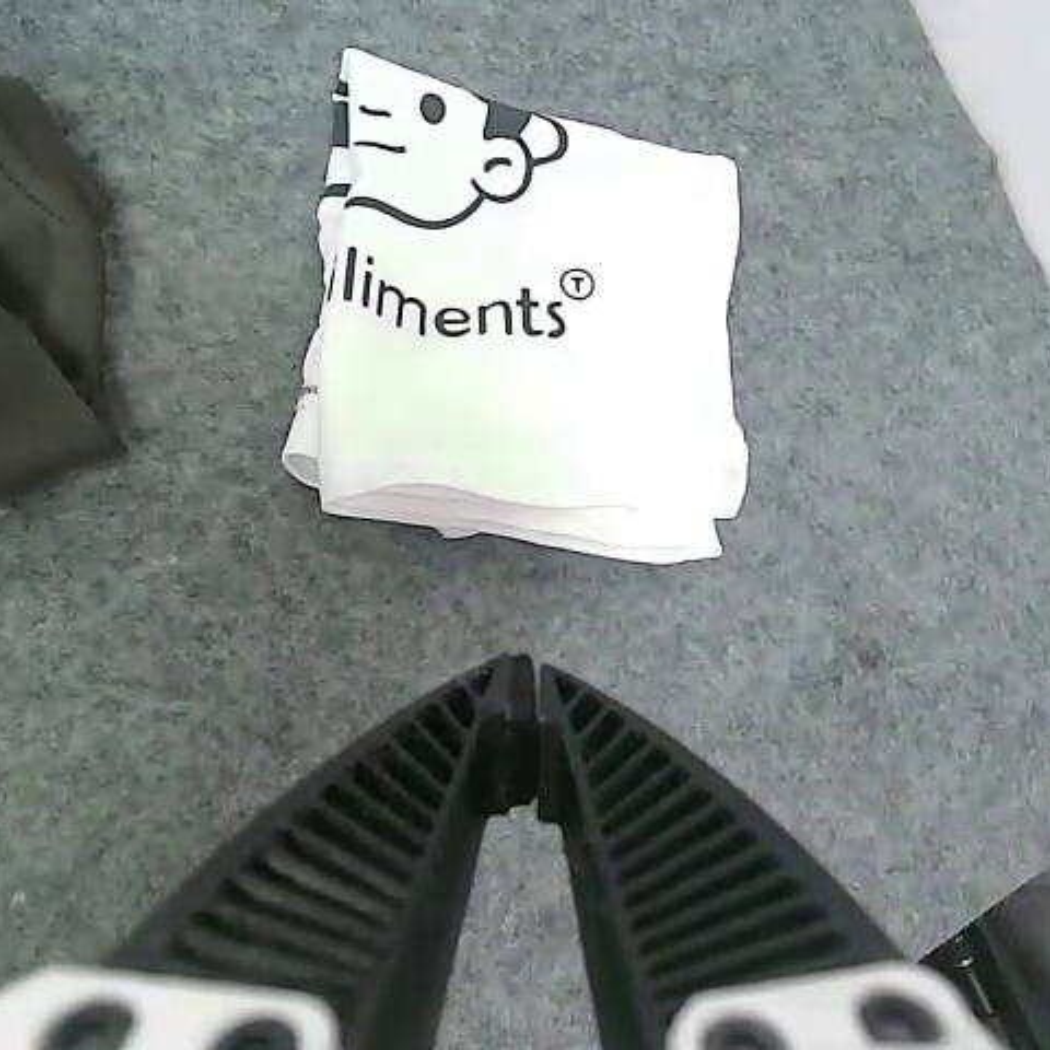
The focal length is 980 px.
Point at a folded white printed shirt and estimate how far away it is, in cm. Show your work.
Pixel: (545, 353)
Opposite edges: (322, 282), (727, 338)
Size in the image = √((727 - 322)² + (338 - 282)²) = 409 px
Real size ≈ 14.1 cm
Distance from the camera = focal length × real size / size in the image = 980 × 14.1 / 409 = 33.8 cm
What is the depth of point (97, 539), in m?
0.28
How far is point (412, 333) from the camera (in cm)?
31.2
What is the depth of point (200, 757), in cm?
27.4
